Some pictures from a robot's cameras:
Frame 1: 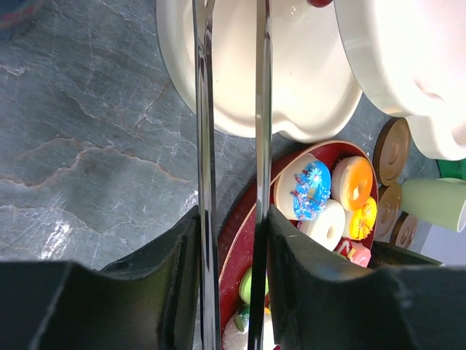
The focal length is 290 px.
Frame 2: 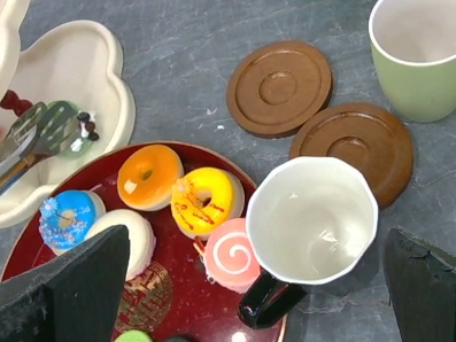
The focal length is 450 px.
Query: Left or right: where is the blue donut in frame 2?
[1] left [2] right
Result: [1] left
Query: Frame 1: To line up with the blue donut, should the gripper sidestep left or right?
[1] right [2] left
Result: [1] right
